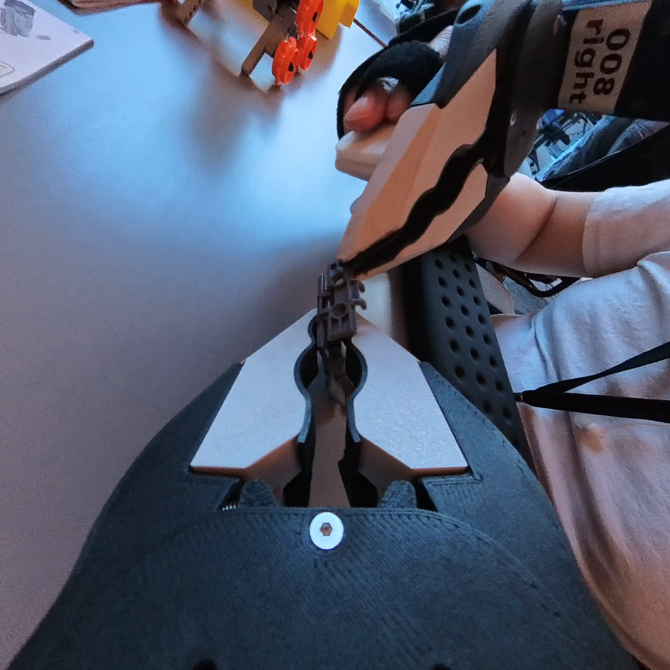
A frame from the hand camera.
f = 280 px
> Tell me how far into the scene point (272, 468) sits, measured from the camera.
6.7 cm
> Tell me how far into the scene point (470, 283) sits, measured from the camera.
28.0 cm
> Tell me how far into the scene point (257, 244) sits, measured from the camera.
19.3 cm
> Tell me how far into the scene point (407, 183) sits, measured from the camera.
10.8 cm
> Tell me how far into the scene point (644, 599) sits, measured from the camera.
18.7 cm
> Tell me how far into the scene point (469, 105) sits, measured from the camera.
11.4 cm
